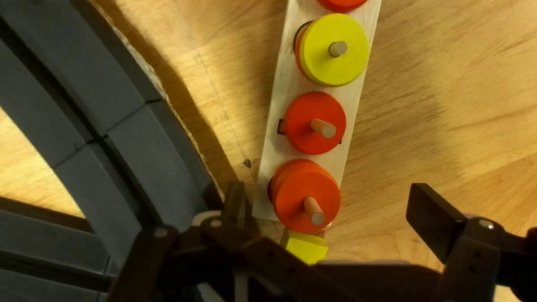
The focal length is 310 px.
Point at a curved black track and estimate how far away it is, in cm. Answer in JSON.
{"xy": [122, 126], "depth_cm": 14.5}
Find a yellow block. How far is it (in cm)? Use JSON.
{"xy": [306, 247], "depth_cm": 18.6}
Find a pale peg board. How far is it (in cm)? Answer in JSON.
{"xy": [272, 147], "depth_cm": 19.0}
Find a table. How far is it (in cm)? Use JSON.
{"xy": [402, 126], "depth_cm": 20.7}
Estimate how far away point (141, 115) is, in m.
0.143
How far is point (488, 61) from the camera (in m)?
0.203
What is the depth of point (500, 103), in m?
0.210
